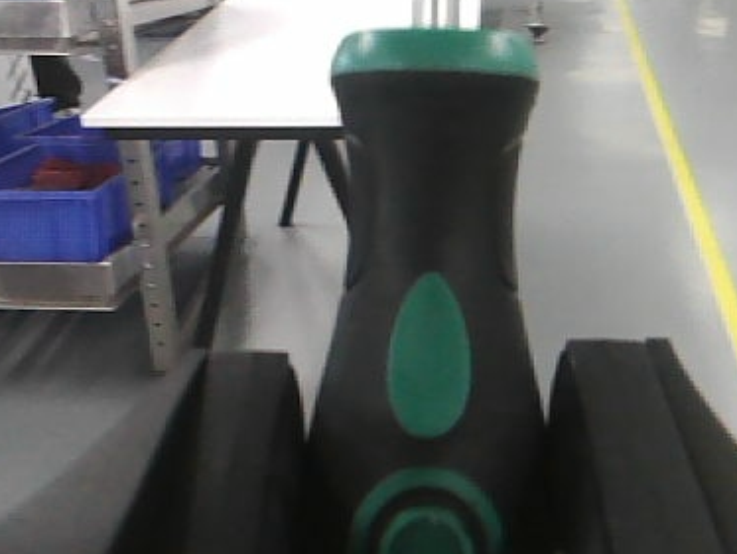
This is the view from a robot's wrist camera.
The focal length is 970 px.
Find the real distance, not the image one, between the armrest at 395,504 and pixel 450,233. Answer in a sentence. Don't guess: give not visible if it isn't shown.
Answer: not visible
How far is pixel 0,361 from me, looking through this camera? Tell me briefly.
Answer: About 225.5 centimeters from the camera.
